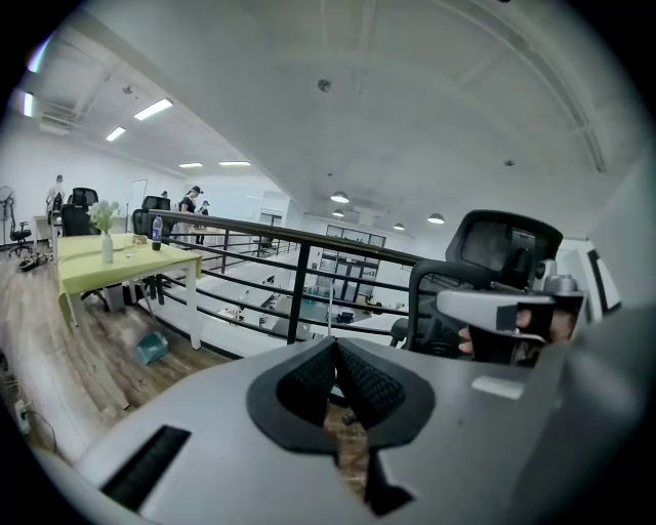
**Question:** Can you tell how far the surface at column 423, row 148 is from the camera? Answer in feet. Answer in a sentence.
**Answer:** I'd say 8.7 feet.

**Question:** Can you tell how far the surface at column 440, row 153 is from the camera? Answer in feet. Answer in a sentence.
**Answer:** I'd say 8.5 feet.

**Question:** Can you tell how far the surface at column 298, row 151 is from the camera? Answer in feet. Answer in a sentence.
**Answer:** I'd say 9.8 feet.

